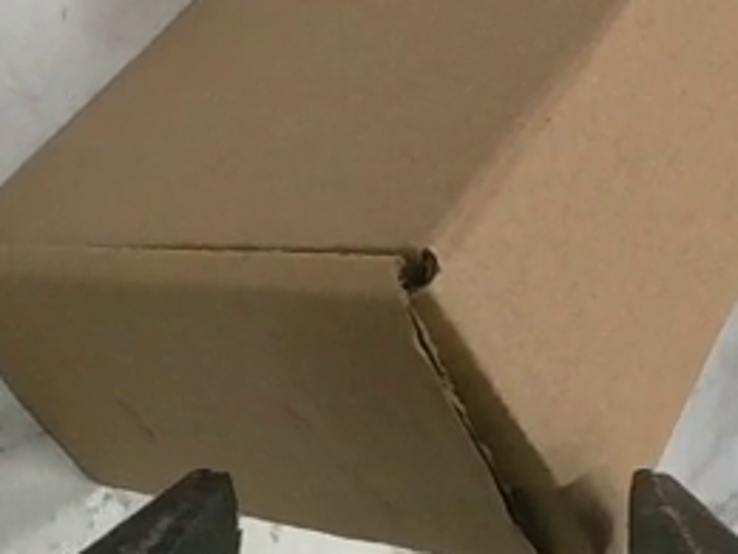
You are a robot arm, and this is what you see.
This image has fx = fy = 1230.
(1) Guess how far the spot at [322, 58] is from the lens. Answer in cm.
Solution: 18.0 cm
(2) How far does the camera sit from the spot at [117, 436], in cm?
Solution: 19.0 cm
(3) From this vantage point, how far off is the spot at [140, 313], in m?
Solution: 0.158 m
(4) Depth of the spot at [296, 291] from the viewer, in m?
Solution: 0.136 m
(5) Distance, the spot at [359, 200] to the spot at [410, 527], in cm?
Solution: 4.6 cm
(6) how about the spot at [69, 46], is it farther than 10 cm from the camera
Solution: yes
